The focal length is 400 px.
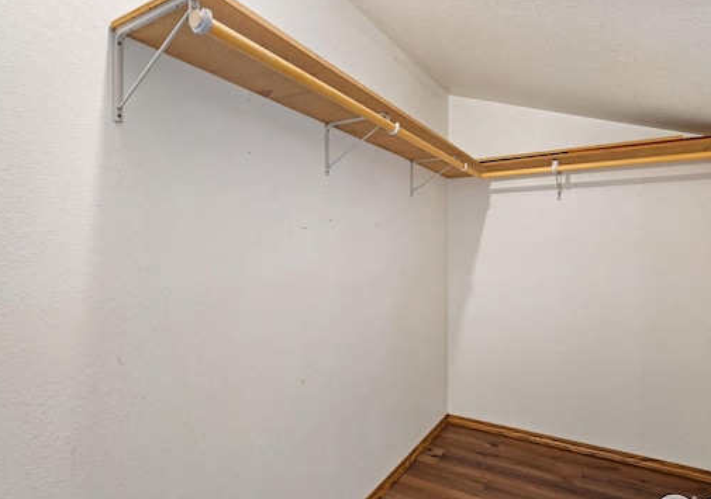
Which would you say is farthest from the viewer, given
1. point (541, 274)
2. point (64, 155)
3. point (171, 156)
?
point (541, 274)

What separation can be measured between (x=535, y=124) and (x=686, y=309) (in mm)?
1483

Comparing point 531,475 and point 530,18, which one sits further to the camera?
point 531,475

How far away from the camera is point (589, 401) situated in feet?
8.37

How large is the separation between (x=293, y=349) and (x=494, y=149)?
2094 millimetres

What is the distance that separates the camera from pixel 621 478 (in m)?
2.25

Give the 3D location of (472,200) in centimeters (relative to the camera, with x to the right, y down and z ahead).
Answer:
(88, -36, 298)

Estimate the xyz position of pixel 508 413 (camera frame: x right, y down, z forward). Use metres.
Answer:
(1.11, 1.19, 2.81)

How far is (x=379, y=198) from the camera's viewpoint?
2161mm

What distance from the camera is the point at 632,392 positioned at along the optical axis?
243 centimetres

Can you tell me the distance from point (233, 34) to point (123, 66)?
1.16 feet

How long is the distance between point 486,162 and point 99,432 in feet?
8.00

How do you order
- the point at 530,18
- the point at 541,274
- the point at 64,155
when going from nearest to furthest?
the point at 64,155
the point at 530,18
the point at 541,274

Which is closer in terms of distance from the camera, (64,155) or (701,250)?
(64,155)

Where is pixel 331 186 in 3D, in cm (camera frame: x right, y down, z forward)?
(-10, -28, 180)

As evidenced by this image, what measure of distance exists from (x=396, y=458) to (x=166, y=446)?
1557 mm

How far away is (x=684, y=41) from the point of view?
4.33 ft

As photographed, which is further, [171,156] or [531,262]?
[531,262]

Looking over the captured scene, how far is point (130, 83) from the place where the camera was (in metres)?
1.09

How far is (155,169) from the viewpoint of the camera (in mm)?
1145

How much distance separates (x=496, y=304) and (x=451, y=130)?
4.36 feet

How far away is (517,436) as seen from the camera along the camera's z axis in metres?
2.75

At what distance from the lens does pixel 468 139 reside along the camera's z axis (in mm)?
2949
